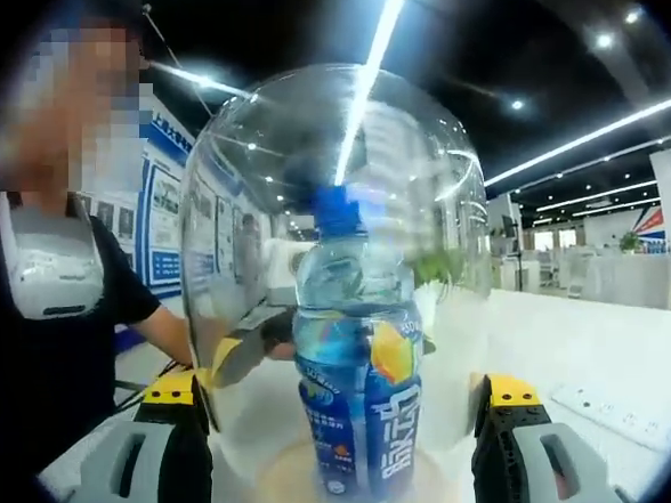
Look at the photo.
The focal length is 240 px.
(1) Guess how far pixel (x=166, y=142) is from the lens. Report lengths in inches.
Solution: 68.3
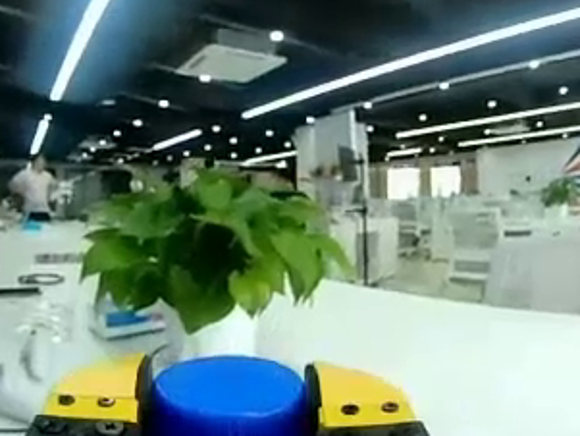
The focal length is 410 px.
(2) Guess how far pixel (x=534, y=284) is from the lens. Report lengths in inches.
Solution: 37.6
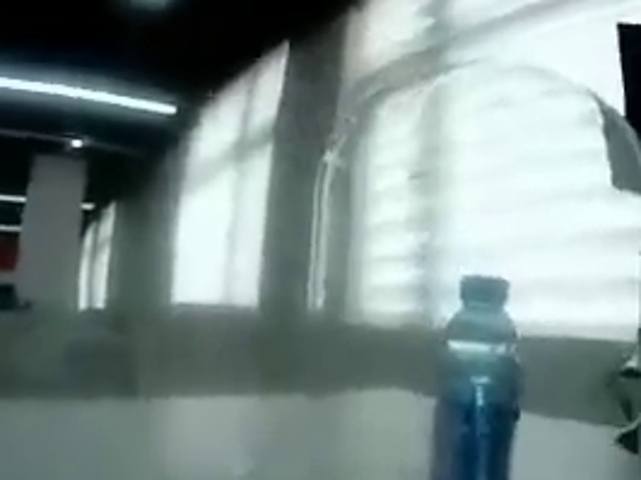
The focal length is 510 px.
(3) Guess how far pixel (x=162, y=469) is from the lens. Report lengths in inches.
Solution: 22.1
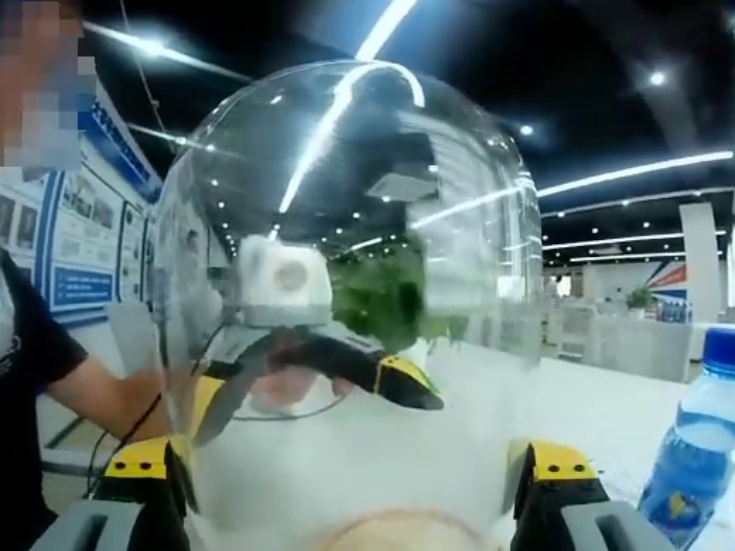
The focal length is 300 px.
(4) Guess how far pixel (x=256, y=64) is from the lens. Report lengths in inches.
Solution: 76.6
